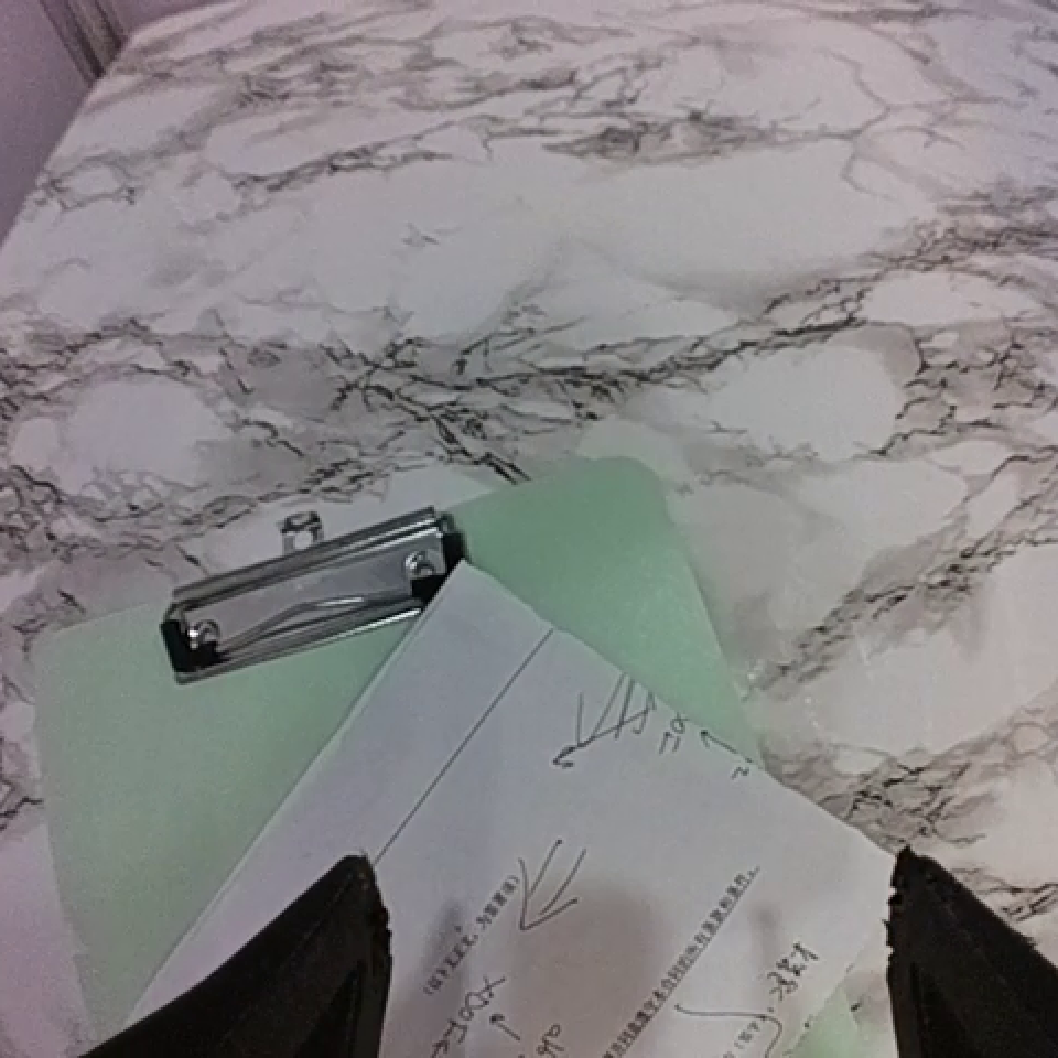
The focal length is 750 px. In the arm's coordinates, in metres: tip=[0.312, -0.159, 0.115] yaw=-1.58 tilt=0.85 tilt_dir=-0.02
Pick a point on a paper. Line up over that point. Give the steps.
Paper: at (605, 887)
Going straight down, the gripper lands at: (634, 869)
Offset right in the image ≈ -0.007 m
Offset up in the image ≈ -0.005 m
Image right, in the arm's axes = (cos(yaw), sin(yaw)) = (cos(-1.58), sin(-1.58)) = (-0.009, -1.000)
Image up, in the arm's axes = (-sin(yaw), cos(yaw)) = (1.000, -0.009)
Move = offset right × image right + offset up × image up = -0.007 × (-0.009, -1.000) + (-0.005) × (1.000, -0.009) = (-0.005, 0.007) m
Goal = tip + move = (0.312, -0.159) + (-0.005, 0.007) = (0.307, -0.152) m
Length of the move = √((-0.005)² + 0.007²) = 0.009 m
Lined up before the move (within 0.02 m)? 0.009 < 0.02, so yes
